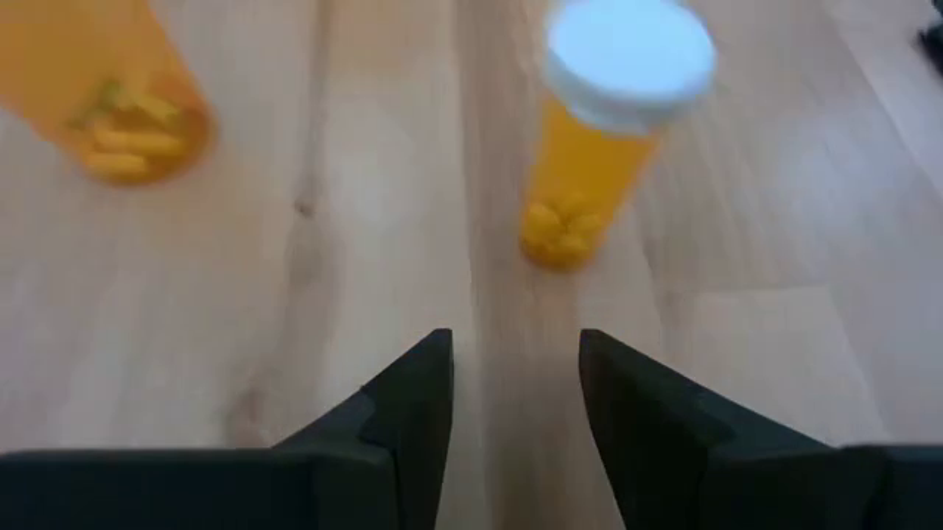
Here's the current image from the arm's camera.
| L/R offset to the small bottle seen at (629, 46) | right: 0.5 inches |
